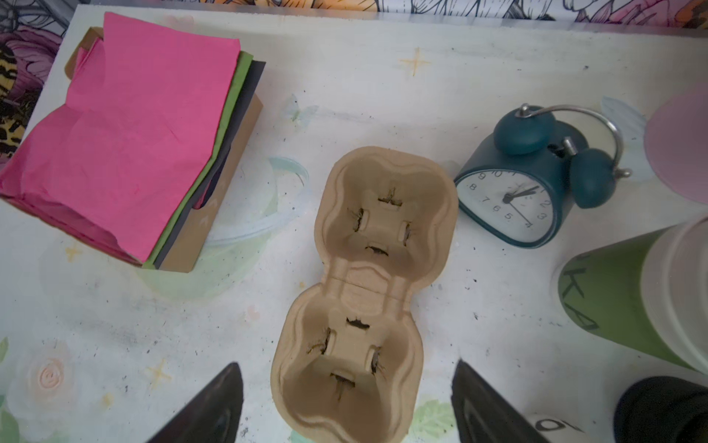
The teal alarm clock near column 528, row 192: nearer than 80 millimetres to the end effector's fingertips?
no
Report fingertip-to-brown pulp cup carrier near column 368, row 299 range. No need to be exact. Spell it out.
ninety-one millimetres
